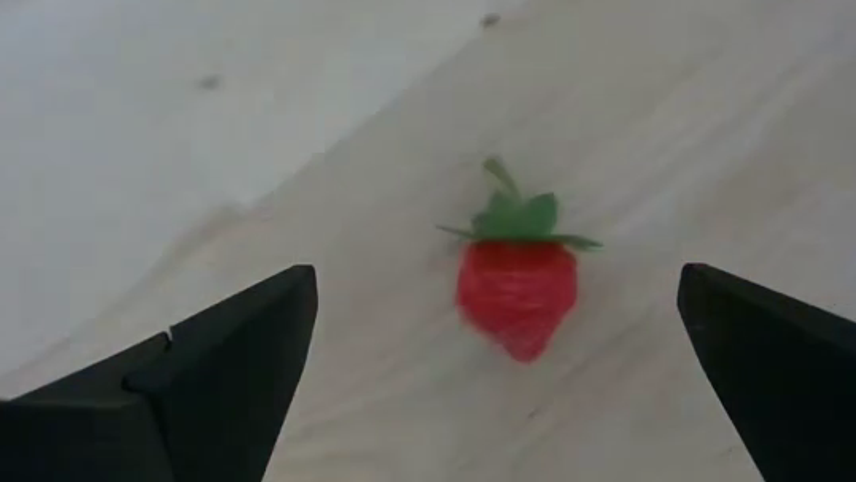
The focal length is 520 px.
The distance between the lens and the red strawberry at (x=519, y=301) is 4.8 inches.
Taken left-right from the claw, the red strawberry at (x=519, y=301) is located 0.2 inches right.
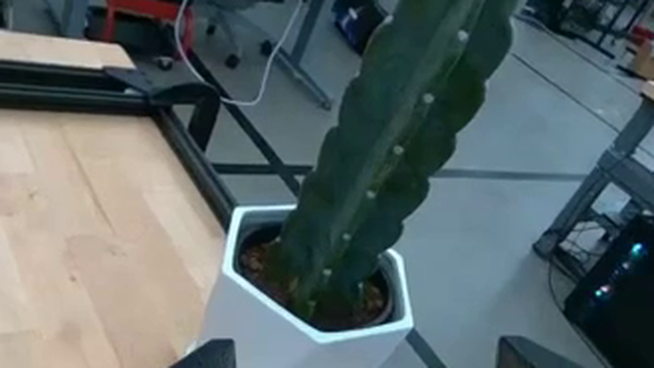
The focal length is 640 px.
The distance between the lens and the cactus at (x=409, y=103) is 13.3 inches.
Taken left-right from the claw, the cactus at (x=409, y=103) is located 1.8 inches right.
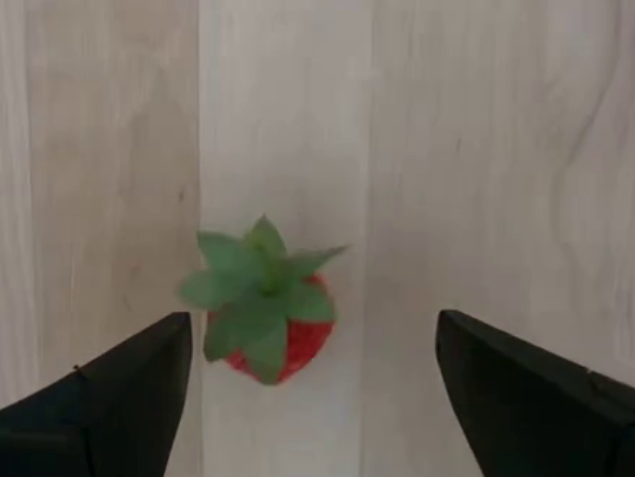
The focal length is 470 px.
The distance between the lens and the small strawberry at (x=266, y=313) is 4.4 inches.
Taken left-right from the claw, the small strawberry at (x=266, y=313) is located 0.4 inches left.
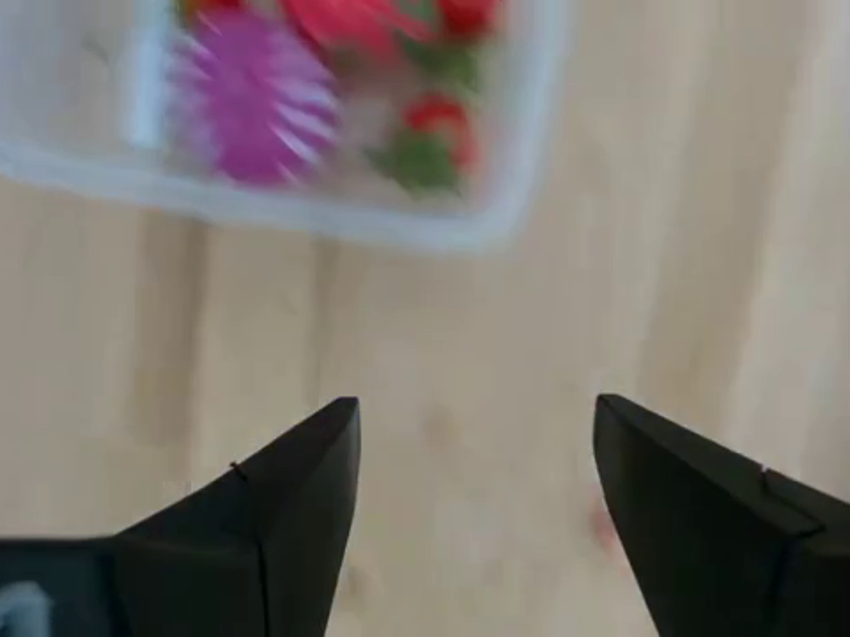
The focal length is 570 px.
The distance between the lens and the tupperware at (x=11, y=158) is 8.1 inches.
Taken left-right from the claw, the tupperware at (x=11, y=158) is located 6.3 inches left.
